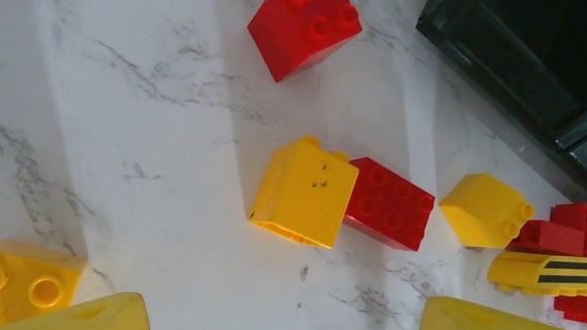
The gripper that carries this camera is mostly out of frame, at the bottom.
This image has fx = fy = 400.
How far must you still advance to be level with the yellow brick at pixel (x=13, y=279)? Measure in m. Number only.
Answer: 0.023
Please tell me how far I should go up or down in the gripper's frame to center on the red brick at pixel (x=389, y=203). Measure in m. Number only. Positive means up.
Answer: -0.030
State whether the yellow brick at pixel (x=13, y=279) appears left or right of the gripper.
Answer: left
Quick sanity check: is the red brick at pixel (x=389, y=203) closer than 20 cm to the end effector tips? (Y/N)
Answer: Y
